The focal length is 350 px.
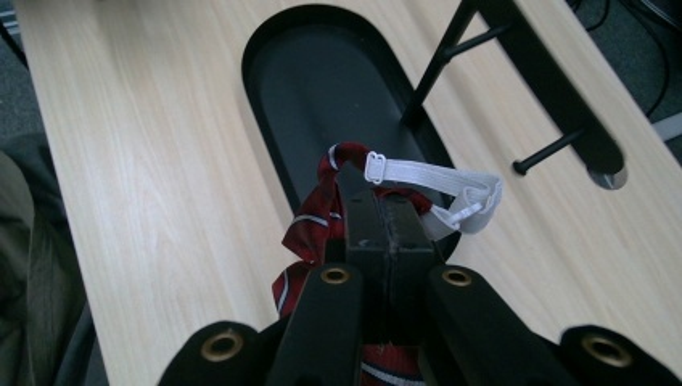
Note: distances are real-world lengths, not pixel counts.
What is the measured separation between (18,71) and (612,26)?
6.904ft

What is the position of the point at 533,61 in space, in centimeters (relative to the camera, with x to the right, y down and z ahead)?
(10.0, -6.8, 17.9)

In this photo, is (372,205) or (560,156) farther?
(560,156)

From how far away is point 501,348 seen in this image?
5.3cm

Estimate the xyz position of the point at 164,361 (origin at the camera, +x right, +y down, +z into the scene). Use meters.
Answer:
(-0.145, 0.140, 0.288)

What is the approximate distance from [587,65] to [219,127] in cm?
42.8

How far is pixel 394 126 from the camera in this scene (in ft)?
1.186

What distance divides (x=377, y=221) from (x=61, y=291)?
1.311 ft

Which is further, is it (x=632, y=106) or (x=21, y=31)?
(x=632, y=106)

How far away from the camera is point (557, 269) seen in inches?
13.32

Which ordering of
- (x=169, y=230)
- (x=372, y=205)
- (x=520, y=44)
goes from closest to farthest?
(x=372, y=205)
(x=520, y=44)
(x=169, y=230)

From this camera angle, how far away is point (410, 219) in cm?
9.2

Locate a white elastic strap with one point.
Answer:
(435, 179)

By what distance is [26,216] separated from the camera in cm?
36.0

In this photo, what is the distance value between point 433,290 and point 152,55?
1.322 feet

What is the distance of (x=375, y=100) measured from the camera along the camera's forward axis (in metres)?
0.368

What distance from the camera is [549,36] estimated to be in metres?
0.418

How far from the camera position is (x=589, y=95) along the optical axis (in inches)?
15.70
